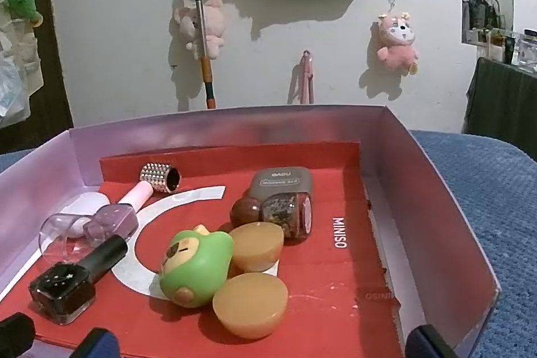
Input: Which direction must the lilac tray @ (440, 234) be moved, horizontally, to be centred in the photograph?
A. right
B. left
Output: B
Input: Toward which side of the frame must the green bear toy be moved to get to the lilac tray @ (440, 234)? Choose left or right.
A. right
B. left
Output: A
Input: which direction does the black bottle need to be dragged to reach the studded cap @ (161, 175), right or left?
A. right
B. left
Output: A
Input: Within the camera frame, is the lilac tray @ (440, 234) situated up or down from the studded cap @ (161, 175)?
A. down
B. up
Output: A
Input: To be at the studded cap @ (161, 175), must the green bear toy go farther from the camera or closer to it?
A. closer
B. farther
Output: B
Input: Using the black bottle as the origin, is the studded cap @ (161, 175) up or down along the image's vertical axis?
A. up
B. down
Output: A
